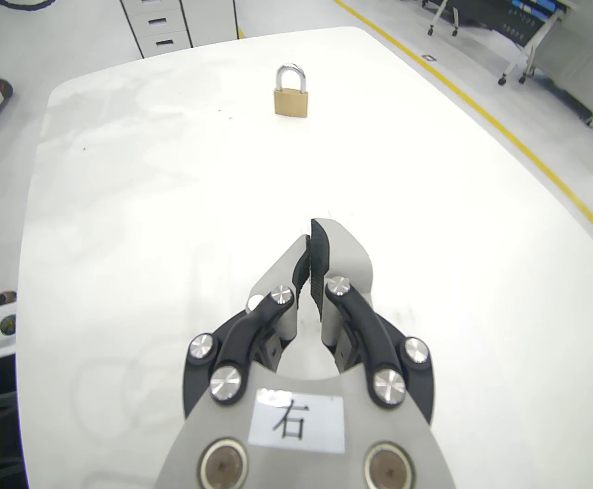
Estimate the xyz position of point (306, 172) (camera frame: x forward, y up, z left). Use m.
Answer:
(0.252, 0.068, -0.012)

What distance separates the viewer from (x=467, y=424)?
14.3 cm

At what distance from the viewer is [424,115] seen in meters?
0.309

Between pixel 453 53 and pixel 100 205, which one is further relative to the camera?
pixel 453 53

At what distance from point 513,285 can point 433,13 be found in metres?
4.004

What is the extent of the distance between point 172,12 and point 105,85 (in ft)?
5.013

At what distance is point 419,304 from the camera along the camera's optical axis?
185 millimetres

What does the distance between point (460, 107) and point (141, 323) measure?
6.999 ft

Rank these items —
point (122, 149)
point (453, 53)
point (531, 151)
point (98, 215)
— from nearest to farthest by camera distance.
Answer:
point (98, 215) → point (122, 149) → point (531, 151) → point (453, 53)

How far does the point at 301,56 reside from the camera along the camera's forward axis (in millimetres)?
378

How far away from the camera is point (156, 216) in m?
0.223

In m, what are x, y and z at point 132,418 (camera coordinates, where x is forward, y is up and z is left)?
(0.143, -0.137, 0.120)

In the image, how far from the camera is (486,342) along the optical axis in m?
0.170

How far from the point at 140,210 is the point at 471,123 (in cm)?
45.2

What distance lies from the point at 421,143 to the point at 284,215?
0.209m

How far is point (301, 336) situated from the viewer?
0.171m

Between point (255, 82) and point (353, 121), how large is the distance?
0.563ft

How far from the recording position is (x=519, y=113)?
5.063 feet

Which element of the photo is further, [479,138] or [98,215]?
[479,138]

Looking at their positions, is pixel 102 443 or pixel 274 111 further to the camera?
pixel 274 111

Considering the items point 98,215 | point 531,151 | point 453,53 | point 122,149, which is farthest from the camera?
point 453,53

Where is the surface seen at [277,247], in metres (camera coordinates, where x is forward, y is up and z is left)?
(0.206, -0.015, 0.017)

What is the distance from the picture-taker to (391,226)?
22.0 centimetres
